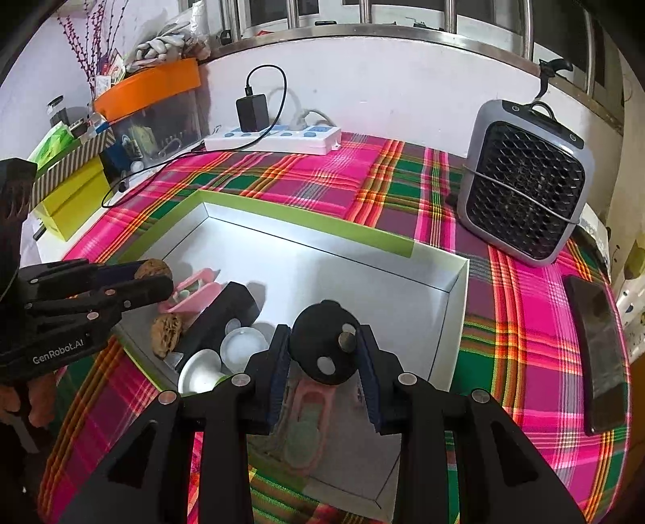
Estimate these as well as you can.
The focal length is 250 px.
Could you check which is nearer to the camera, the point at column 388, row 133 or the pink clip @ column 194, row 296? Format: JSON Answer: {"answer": "pink clip @ column 194, row 296"}
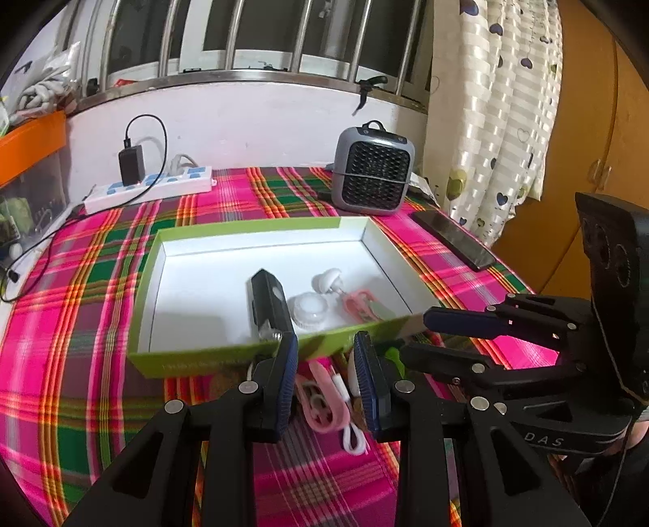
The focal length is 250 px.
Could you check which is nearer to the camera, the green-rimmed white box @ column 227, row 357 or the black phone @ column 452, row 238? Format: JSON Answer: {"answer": "green-rimmed white box"}
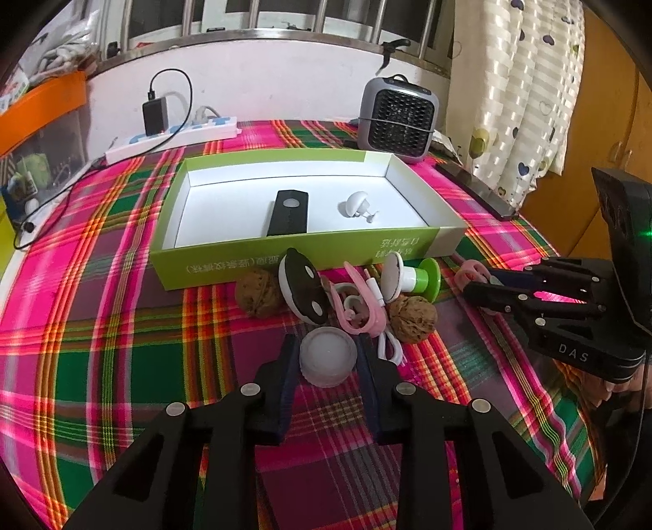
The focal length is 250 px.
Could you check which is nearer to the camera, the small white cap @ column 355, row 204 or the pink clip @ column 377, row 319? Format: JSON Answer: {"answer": "pink clip"}
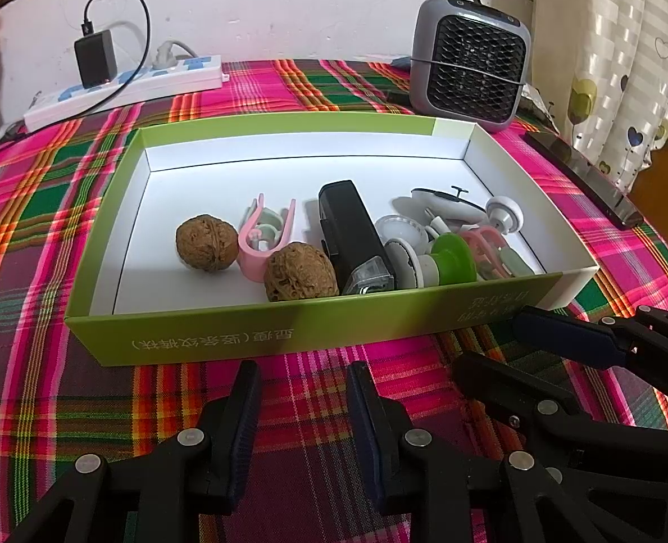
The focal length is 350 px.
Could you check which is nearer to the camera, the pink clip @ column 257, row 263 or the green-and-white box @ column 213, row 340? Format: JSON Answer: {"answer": "green-and-white box"}
